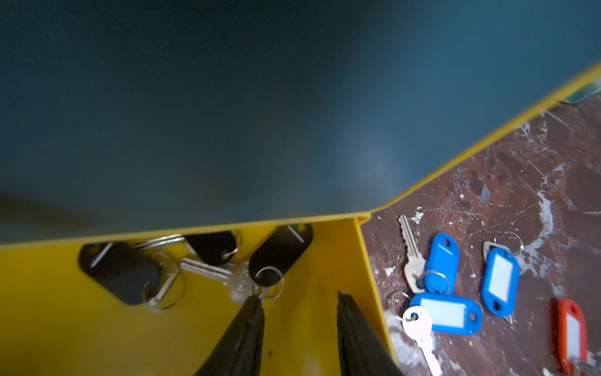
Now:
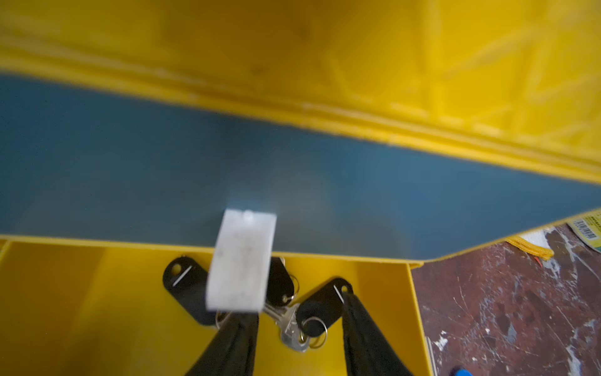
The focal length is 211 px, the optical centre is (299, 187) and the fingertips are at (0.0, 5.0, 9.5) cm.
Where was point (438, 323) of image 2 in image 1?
[413, 202]
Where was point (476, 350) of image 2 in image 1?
[452, 215]
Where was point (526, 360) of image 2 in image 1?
[500, 212]
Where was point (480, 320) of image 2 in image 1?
[454, 189]
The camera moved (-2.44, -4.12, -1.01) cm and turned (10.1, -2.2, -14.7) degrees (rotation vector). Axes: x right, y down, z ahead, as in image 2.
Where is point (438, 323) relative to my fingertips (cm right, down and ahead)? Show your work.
Same point in image 1: (413, 202)
Lens distortion: small, but non-square pixels can throw off triangulation
Estimated depth ≈ 17.7 cm
Right of the camera ≈ 11.7 cm
Down from the camera ≈ 10.8 cm
Offset = (right, down, depth) − fingertips = (11.7, 10.8, 17.7) − (0.0, 5.0, 9.5) = (11.7, 5.8, 8.2) cm
Is that point where the fingertips would close? no
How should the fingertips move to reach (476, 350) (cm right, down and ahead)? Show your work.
Same point in image 1: (452, 215)
Lens distortion: small, but non-square pixels can throw off triangulation
Estimated depth ≈ 17.5 cm
Right of the camera ≈ 14.8 cm
Down from the camera ≈ 12.7 cm
Offset = (right, down, depth) − fingertips = (14.8, 12.7, 17.5) − (0.0, 5.0, 9.5) = (14.8, 7.7, 8.0) cm
Is that point where the fingertips would close? no
